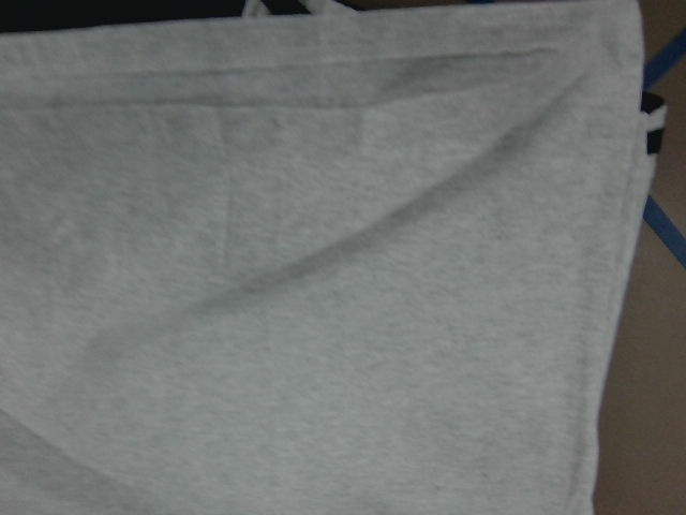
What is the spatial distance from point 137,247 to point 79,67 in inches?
3.61

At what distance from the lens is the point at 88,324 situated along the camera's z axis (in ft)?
0.886

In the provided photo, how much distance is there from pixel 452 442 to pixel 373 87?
0.662 ft

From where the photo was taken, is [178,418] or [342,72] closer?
[342,72]

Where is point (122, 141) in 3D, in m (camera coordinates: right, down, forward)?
(-0.111, -0.057, 0.248)

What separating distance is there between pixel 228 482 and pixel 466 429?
0.474 ft

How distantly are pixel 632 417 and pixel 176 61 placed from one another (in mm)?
319

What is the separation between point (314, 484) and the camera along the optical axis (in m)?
0.296

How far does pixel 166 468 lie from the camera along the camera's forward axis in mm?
295

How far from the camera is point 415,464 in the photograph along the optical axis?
293 mm

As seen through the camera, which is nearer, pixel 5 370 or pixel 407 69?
pixel 407 69

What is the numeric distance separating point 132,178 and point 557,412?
0.266 m

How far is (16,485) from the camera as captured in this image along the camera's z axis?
0.984 ft

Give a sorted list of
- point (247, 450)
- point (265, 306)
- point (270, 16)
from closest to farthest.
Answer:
point (270, 16) → point (265, 306) → point (247, 450)

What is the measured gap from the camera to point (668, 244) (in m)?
0.265

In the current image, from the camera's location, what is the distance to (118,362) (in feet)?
0.909

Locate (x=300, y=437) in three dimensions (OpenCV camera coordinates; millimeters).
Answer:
(-25, 106, 289)

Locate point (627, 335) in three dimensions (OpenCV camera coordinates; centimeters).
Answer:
(15.9, 4.5, 27.8)

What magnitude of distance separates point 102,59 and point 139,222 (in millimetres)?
80

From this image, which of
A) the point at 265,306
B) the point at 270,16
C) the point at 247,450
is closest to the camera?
the point at 270,16

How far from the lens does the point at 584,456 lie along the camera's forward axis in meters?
0.292

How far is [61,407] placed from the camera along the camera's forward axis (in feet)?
0.933

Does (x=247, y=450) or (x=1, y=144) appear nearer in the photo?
(x=1, y=144)
